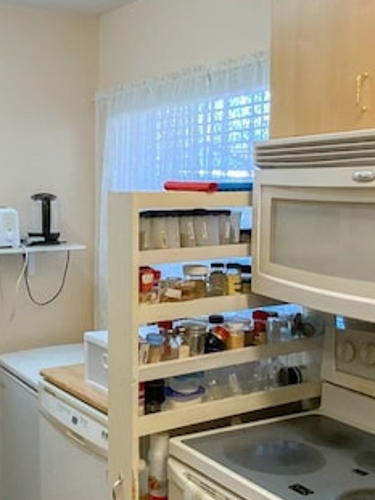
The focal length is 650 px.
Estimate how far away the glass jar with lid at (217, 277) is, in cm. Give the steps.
Opposite edges: (217, 263), (217, 295)
Physical span ≈ 9.5 cm
Apparent span = 295 - 263 = 32 px
Depth = focal length × physical span / apparent span = 650 × 9.5 / 32 = 193.0 cm
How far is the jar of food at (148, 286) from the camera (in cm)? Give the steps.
Opposite edges: (149, 266), (148, 302)
Physical span ≈ 9.6 cm
Apparent span = √((149 - 148)² + (302 - 266)²) = 36 px
Depth = focal length × physical span / apparent span = 650 × 9.6 / 36 = 173.3 cm
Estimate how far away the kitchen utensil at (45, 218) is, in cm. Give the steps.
Opposite edges: (43, 192), (43, 244)
Physical span ≈ 26.2 cm
Apparent span = 244 - 192 = 52 px
Depth = focal length × physical span / apparent span = 650 × 26.2 / 52 = 327.5 cm
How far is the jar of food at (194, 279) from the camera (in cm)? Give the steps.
Opposite edges: (194, 264), (194, 299)
Physical span ≈ 10.0 cm
Apparent span = 299 - 264 = 35 px
Depth = focal length × physical span / apparent span = 650 × 10.0 / 35 = 185.7 cm
